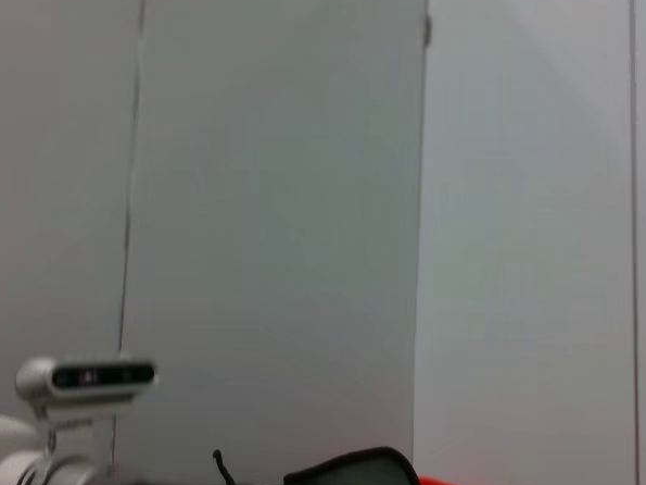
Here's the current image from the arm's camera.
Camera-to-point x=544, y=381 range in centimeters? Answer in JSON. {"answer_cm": 69.5}
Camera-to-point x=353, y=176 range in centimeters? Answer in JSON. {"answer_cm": 88.6}
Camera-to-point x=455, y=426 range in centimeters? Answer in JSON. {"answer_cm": 82.2}
